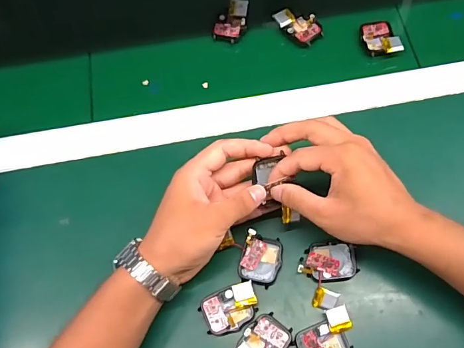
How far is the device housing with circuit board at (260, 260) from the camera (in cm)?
36.7
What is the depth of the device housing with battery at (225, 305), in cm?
34.8
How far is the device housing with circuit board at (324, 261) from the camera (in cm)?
36.4
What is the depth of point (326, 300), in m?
0.350
